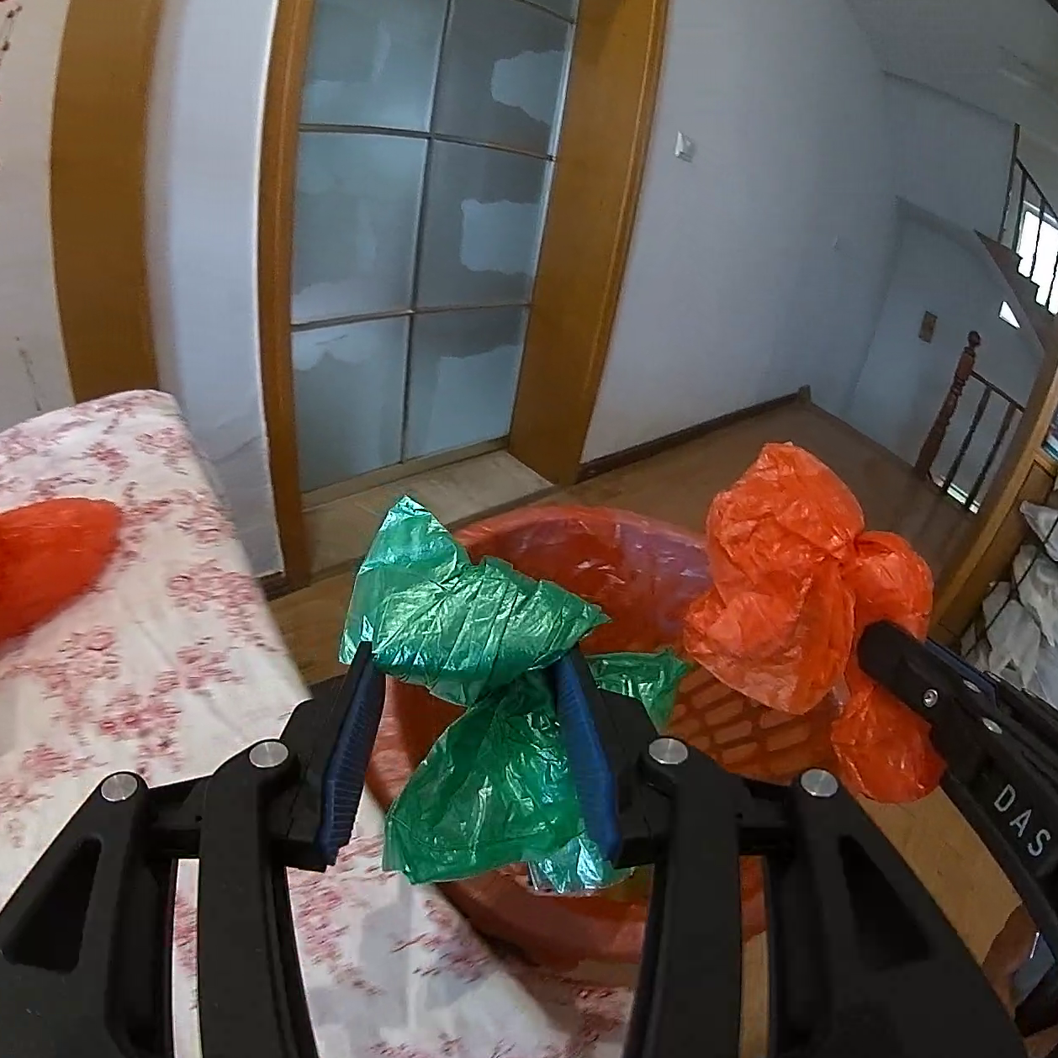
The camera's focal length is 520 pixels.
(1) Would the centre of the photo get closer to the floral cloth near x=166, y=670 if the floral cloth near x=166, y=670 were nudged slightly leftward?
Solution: no
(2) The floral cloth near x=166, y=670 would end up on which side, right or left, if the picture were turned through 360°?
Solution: left
